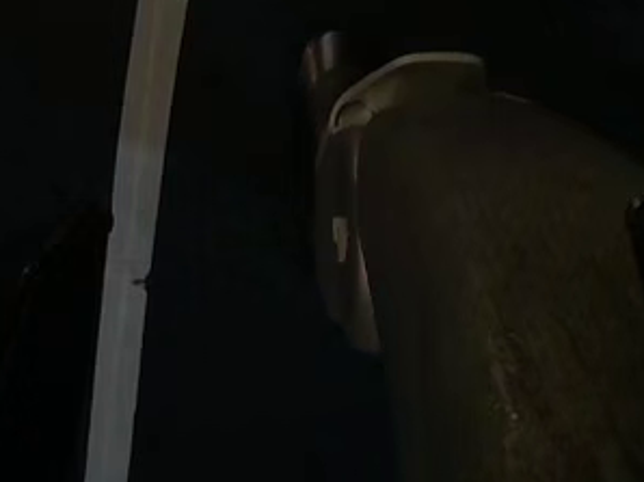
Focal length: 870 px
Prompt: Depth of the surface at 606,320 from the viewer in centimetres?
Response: 12.3 centimetres

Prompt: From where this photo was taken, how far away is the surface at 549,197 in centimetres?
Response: 14.7 centimetres

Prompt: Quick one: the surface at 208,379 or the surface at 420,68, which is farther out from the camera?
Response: The surface at 208,379

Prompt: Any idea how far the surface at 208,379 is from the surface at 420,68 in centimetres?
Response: 39.2 centimetres

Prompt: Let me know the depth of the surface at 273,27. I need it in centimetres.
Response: 59.2 centimetres

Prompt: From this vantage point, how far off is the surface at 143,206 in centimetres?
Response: 62.1 centimetres

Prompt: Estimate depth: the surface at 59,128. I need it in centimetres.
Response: 60.3 centimetres

